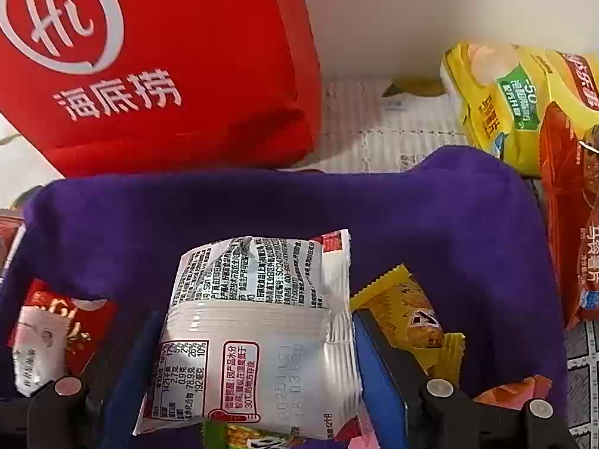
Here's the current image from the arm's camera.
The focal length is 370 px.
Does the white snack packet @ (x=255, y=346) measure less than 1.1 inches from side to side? No
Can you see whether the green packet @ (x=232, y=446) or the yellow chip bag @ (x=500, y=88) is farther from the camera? The yellow chip bag
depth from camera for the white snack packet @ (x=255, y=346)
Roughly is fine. 10 centimeters
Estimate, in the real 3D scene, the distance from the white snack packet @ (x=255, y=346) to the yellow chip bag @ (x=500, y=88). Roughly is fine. 21 centimeters
